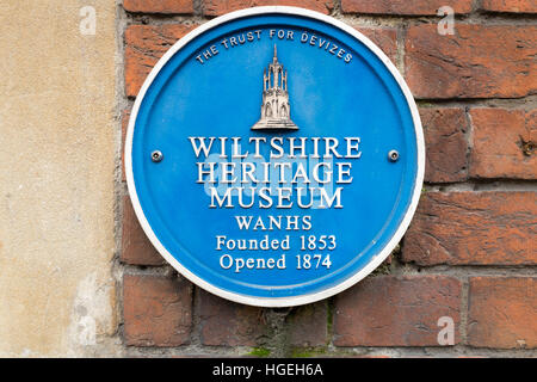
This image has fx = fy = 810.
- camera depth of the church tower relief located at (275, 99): 0.701 meters
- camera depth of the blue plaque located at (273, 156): 0.710 meters
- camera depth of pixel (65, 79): 0.738 meters
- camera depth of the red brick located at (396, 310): 0.736 meters
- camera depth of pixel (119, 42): 0.737 meters
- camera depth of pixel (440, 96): 0.732 meters
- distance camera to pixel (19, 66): 0.737 meters
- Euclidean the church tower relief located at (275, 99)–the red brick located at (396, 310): 0.221 meters
